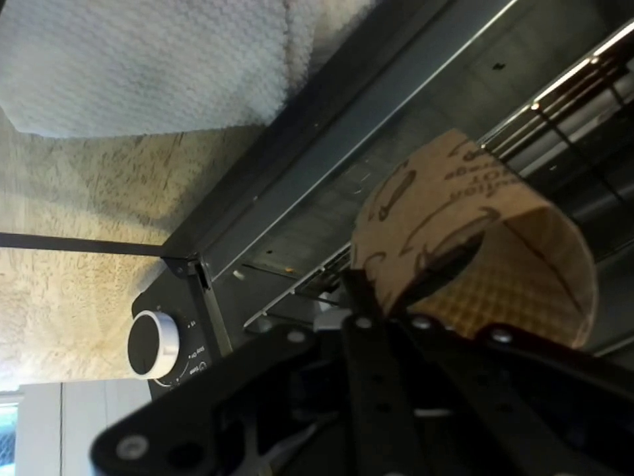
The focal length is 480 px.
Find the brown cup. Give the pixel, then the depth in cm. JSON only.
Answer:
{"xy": [448, 198], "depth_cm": 14.3}

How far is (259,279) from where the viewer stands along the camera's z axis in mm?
340

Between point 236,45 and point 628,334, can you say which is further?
point 628,334

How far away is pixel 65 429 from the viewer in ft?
4.65

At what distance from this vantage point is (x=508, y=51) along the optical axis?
0.24 meters

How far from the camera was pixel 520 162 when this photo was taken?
0.969ft

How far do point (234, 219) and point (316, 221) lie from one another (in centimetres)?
6.0

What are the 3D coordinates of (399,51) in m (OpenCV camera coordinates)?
(0.039, -0.088, 0.234)

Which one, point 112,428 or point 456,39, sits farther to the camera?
point 456,39

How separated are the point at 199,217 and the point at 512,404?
0.22m

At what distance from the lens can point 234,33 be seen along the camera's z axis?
208 mm

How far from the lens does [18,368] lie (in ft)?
1.35

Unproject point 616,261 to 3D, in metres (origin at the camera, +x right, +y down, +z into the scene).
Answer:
(0.204, 0.016, 0.348)

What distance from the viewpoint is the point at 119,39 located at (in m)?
0.19

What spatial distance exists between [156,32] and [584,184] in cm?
26.2

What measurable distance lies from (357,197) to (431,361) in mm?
216

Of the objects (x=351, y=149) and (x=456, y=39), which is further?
(x=351, y=149)

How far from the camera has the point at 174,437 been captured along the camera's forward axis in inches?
3.34
